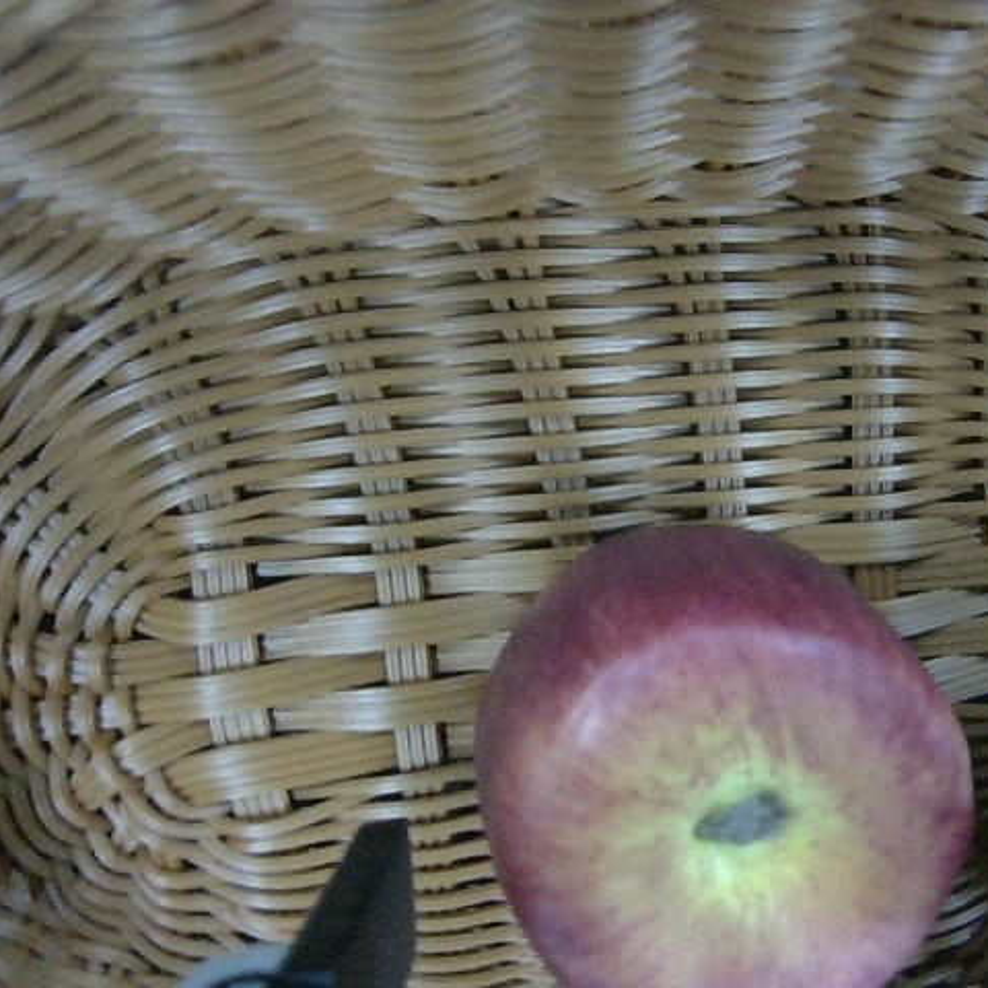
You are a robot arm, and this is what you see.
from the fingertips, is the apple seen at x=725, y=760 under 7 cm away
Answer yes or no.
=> yes
